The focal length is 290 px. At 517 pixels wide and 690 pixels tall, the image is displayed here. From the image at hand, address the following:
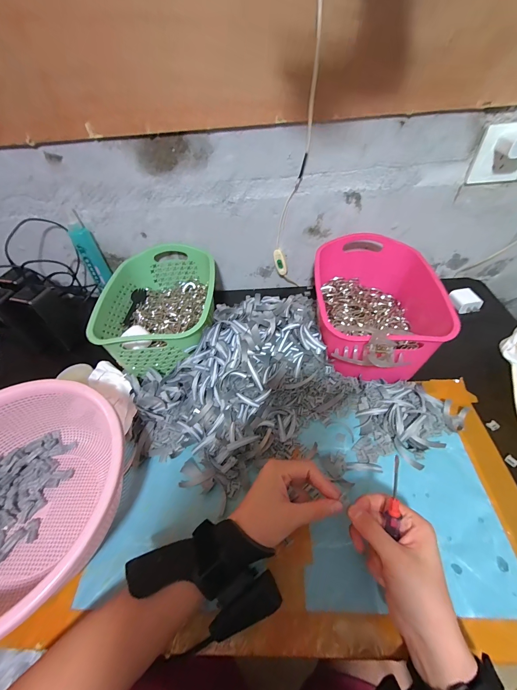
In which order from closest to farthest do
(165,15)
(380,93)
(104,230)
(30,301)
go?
(165,15) → (380,93) → (30,301) → (104,230)

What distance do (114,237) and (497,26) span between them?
0.684 m

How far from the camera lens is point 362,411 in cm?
45.5

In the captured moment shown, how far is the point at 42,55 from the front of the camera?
1.271 feet

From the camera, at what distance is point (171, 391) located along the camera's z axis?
1.565 feet

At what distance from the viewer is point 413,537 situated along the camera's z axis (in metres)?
0.278

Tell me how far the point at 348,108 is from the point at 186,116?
248 mm

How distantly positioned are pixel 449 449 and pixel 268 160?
0.537 meters

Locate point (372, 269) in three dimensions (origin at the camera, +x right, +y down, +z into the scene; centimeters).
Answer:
(23.3, -15.4, 60.0)

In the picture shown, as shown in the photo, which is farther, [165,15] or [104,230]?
[104,230]

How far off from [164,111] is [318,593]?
0.672 meters

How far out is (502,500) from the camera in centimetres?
36.3

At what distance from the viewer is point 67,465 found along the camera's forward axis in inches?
16.97

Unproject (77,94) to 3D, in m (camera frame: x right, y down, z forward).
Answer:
(-0.262, -0.362, 0.424)

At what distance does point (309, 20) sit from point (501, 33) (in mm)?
255

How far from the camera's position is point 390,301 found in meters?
0.592

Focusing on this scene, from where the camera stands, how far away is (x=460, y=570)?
12.64 inches

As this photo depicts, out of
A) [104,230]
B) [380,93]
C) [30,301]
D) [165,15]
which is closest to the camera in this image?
[165,15]

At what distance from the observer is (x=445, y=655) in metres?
0.233

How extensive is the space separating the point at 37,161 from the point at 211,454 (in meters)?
0.557

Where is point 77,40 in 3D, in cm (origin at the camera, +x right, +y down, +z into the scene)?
(-23.8, -40.0, 38.7)

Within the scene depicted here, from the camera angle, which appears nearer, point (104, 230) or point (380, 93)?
point (380, 93)

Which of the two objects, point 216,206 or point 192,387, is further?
point 216,206
